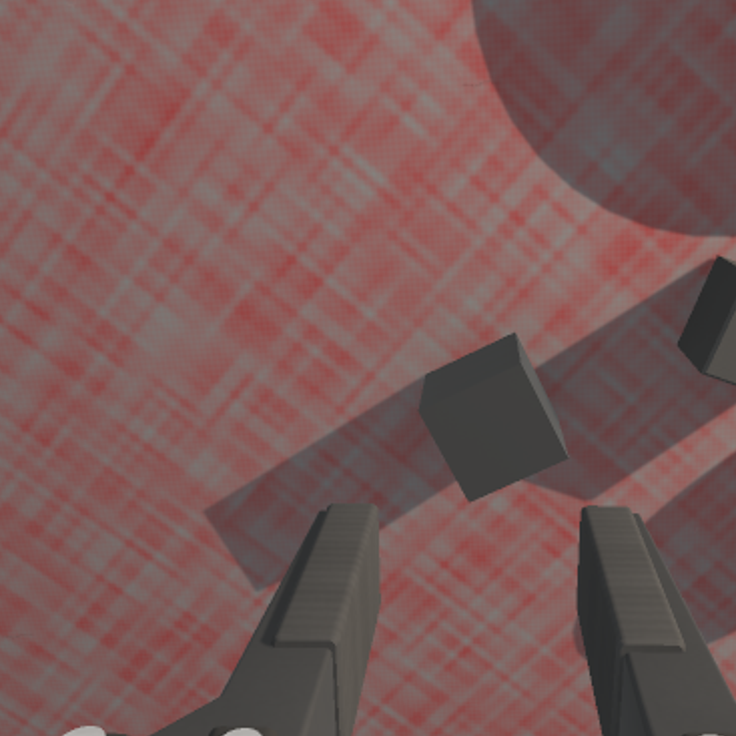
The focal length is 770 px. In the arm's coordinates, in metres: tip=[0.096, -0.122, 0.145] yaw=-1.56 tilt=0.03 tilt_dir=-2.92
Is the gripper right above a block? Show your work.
Block: pixel (492, 418)
Going straight down, the gripper lands at: (478, 409)
Error right in the picture: about 0.003 m
Error up in the picture: about -0.002 m
Picture right, in the arm's axes = (cos(yaw), sin(yaw)) = (cos(-1.56), sin(-1.56)) = (0.011, -1.000)
Picture up, in the arm's axes = (-sin(yaw), cos(yaw)) = (1.000, 0.011)
Move = error right * picture right + error up * picture up = 0.003 * (0.011, -1.000) + (-0.002) * (1.000, 0.011) = (-0.002, -0.003) m
New position = tip + move = (0.096, -0.122) + (-0.002, -0.003) = (0.094, -0.125) m
Distance to move = sqrt((-0.002)^2 + (-0.003)^2) = 0.004 m
Lined up (within 0.02 m)? 0.004 < 0.02, so yes
